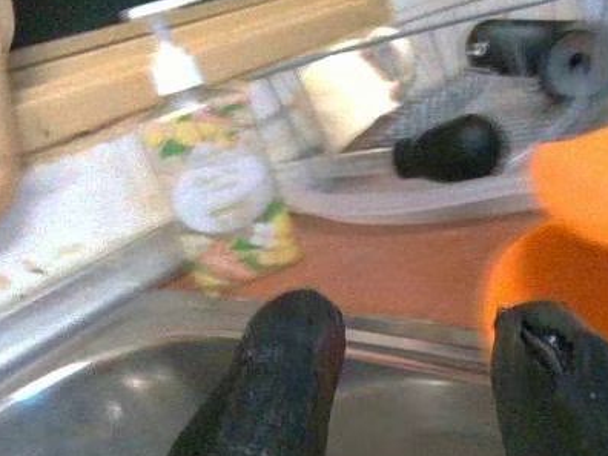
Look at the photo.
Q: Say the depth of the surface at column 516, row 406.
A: The estimated depth of the surface at column 516, row 406 from the camera is 8.3cm.
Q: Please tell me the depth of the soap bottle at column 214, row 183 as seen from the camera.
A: The soap bottle at column 214, row 183 appears at a camera distance of 40.5cm.
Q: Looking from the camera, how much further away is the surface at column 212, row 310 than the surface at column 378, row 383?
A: From the camera, the surface at column 212, row 310 is more distant than the surface at column 378, row 383 by 10.6cm.
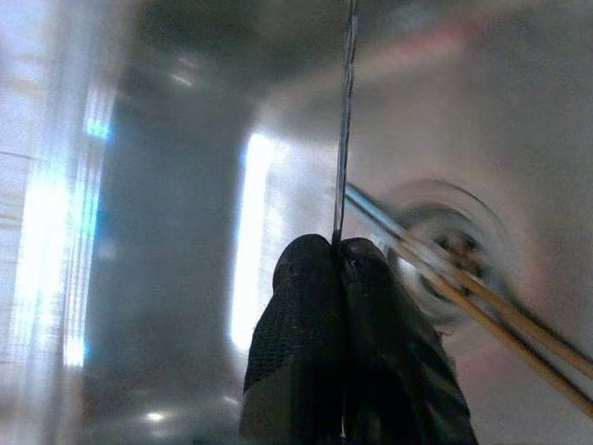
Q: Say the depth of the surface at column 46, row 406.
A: The estimated depth of the surface at column 46, row 406 from the camera is 32.8cm.
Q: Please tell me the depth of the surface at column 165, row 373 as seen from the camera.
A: The surface at column 165, row 373 appears at a camera distance of 31.1cm.
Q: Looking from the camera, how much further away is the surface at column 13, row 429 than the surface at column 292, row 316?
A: From the camera, the surface at column 13, row 429 is more distant than the surface at column 292, row 316 by 27.7cm.
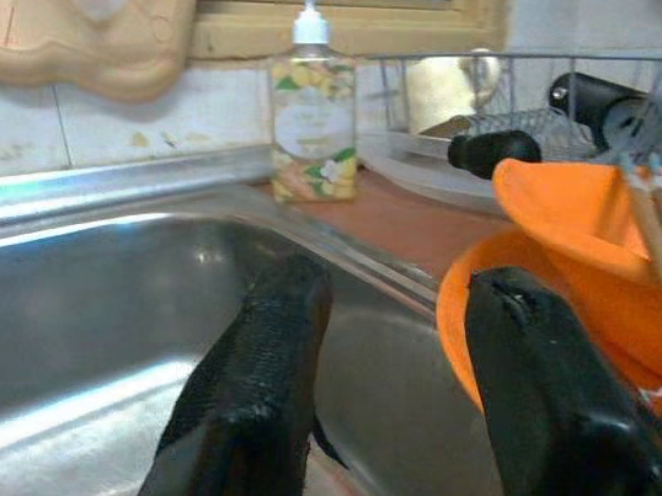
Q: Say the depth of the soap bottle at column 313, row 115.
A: The estimated depth of the soap bottle at column 313, row 115 from the camera is 41.2cm.
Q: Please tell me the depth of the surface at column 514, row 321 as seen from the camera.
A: The surface at column 514, row 321 appears at a camera distance of 7.5cm.
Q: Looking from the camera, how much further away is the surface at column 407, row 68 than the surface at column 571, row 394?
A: From the camera, the surface at column 407, row 68 is more distant than the surface at column 571, row 394 by 45.8cm.
